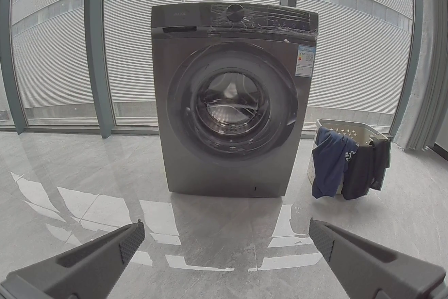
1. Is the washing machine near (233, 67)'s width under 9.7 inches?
Nope
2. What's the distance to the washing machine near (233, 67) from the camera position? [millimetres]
About 581 millimetres
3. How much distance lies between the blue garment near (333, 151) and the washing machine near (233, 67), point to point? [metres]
About 0.565 metres
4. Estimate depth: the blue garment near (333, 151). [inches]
About 28.2 inches
